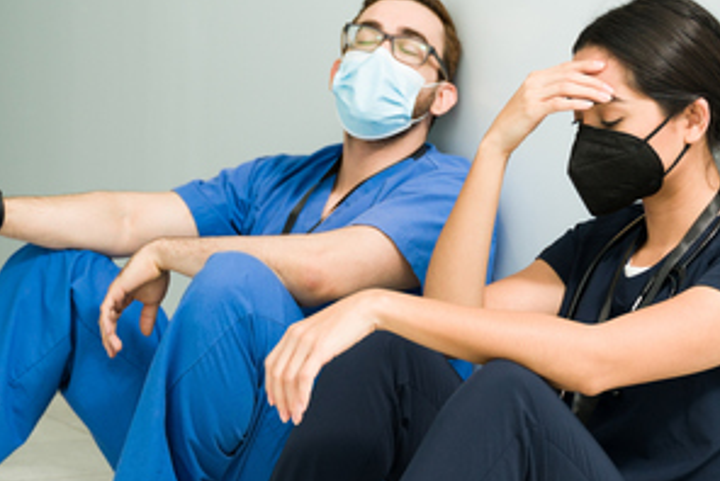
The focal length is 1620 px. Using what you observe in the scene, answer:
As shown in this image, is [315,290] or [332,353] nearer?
[332,353]

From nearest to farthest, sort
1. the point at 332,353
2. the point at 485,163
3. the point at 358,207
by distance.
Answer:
1. the point at 332,353
2. the point at 485,163
3. the point at 358,207

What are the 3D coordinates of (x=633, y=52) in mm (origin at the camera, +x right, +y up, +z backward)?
(325, 223, -1932)

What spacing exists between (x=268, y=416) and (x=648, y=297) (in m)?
0.61

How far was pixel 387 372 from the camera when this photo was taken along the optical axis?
71.4 inches

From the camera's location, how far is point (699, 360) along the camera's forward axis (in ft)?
5.75

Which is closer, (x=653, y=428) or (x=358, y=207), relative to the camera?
(x=653, y=428)

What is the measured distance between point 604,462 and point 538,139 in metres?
0.87

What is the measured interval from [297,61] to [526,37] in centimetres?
66

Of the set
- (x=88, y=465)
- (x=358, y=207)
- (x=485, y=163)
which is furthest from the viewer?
(x=88, y=465)

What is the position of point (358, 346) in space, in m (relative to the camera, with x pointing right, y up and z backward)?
(0.00, -0.12, -1.83)

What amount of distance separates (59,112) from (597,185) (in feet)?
7.50

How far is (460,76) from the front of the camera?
2639 millimetres

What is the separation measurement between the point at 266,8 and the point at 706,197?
53.0 inches

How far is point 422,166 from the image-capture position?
250 cm

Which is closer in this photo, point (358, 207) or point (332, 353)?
point (332, 353)

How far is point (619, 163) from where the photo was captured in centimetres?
192

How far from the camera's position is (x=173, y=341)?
2.17 m

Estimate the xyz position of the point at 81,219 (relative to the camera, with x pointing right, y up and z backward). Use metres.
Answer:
(-0.43, 0.03, -2.54)

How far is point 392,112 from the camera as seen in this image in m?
2.49

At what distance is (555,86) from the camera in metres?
1.95

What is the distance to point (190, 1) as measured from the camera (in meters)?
3.36

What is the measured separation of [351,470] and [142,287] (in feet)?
2.14
